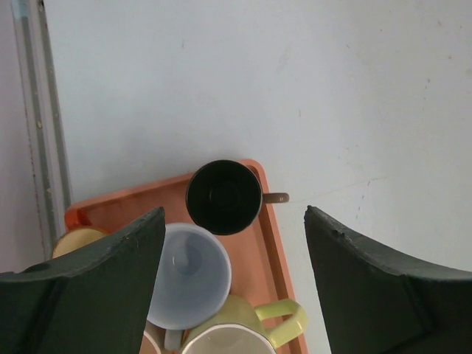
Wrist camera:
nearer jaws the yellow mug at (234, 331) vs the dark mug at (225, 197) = the yellow mug
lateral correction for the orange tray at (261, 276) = 2.9 cm right
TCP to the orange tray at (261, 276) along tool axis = 4.4 cm
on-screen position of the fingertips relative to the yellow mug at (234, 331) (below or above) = above
